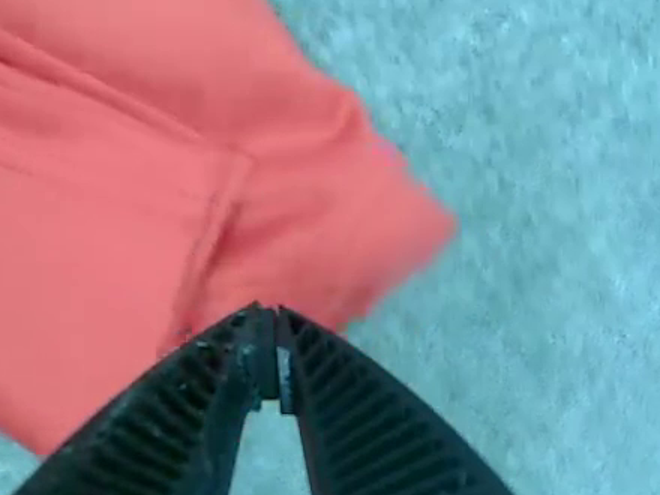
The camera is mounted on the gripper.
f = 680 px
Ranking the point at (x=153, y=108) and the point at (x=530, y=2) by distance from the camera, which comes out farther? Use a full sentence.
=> In terms of distance to the camera, between the point at (x=153, y=108) and the point at (x=530, y=2) the larger belongs to the point at (x=530, y=2).
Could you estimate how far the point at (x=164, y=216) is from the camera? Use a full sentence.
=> The distance between the lens and the point at (x=164, y=216) is 179 millimeters.
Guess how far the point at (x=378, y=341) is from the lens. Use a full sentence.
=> The point at (x=378, y=341) appears at a camera distance of 219 millimeters.
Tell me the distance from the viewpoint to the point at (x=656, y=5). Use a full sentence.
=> Looking through the camera, the point at (x=656, y=5) is about 234 millimeters away.
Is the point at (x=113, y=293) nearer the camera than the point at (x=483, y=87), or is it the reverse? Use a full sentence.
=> Weighing the point at (x=113, y=293) against the point at (x=483, y=87) for camera distance, the nearer is the point at (x=113, y=293).
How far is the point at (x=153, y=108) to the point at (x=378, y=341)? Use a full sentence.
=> From the point at (x=153, y=108) to the point at (x=378, y=341) it is 101 millimeters.
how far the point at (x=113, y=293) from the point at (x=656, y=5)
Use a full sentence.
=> Taking depth into account, the point at (x=113, y=293) and the point at (x=656, y=5) are 198 millimeters apart.
